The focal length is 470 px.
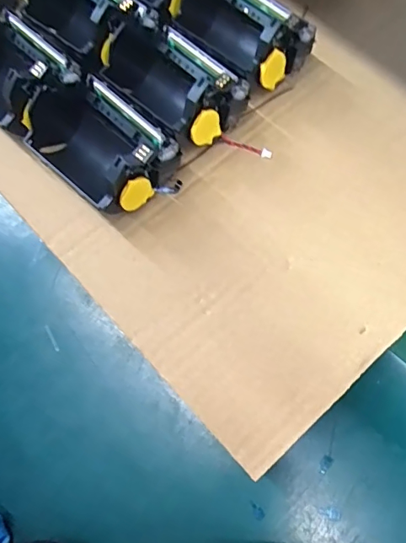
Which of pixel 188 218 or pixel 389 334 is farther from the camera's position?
pixel 188 218

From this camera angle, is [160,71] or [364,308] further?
[160,71]

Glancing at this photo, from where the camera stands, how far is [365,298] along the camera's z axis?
0.820 feet

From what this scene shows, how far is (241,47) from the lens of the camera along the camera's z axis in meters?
0.305

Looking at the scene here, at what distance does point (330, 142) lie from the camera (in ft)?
0.934

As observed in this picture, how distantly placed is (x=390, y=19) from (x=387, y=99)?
6.5 centimetres

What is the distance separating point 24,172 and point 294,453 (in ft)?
0.744

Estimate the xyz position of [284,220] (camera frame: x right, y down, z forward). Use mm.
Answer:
(46, -28, 266)

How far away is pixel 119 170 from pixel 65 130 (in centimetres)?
7.0

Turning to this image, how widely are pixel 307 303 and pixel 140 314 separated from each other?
0.089 metres

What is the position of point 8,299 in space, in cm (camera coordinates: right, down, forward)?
(-12.9, 1.9, 31.9)

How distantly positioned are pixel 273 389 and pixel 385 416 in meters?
0.088

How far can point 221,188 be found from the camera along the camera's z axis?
0.277 metres

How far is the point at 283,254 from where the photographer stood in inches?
10.15

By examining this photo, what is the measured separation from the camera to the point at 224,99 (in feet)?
0.859

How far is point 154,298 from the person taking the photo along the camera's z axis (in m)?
0.251

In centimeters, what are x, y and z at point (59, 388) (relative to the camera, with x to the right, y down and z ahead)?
(-9.0, 7.3, 29.6)

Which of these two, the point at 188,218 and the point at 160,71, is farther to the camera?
the point at 160,71

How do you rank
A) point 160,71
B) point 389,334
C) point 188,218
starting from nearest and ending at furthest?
1. point 389,334
2. point 188,218
3. point 160,71

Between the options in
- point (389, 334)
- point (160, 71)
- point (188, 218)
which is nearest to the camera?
point (389, 334)

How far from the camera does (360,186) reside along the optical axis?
272 mm

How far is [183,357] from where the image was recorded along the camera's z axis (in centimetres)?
24.0

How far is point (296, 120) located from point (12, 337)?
0.226m
